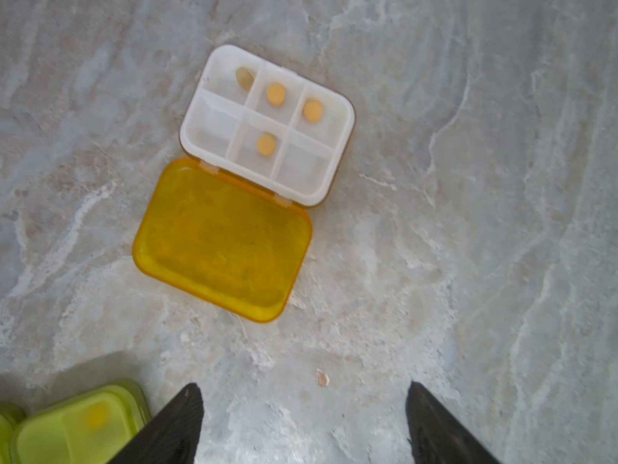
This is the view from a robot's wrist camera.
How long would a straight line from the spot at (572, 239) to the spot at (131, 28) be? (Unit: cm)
33

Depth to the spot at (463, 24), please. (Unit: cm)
19

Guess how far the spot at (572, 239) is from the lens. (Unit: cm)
19

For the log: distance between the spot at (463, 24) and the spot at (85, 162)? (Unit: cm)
27

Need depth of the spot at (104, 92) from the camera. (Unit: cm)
17

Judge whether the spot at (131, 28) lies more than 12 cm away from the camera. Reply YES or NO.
YES

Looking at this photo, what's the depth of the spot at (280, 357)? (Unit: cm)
17

